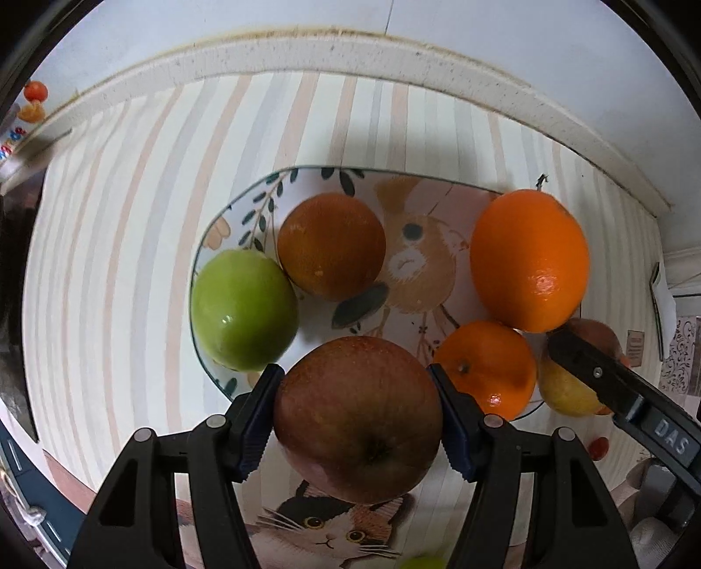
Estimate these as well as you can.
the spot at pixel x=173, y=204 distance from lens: 16.3 centimeters.
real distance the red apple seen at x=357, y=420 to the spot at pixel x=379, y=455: 1.4 centimeters.
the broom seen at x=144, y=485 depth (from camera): Not in frame.
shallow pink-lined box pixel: No shallow pink-lined box in this image.
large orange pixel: x=530, y=261
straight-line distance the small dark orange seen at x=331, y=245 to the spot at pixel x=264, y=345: 5.2 centimeters.
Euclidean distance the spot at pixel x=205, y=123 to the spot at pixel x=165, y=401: 22.6 centimeters.
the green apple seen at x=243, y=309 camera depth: 10.7 centimeters.
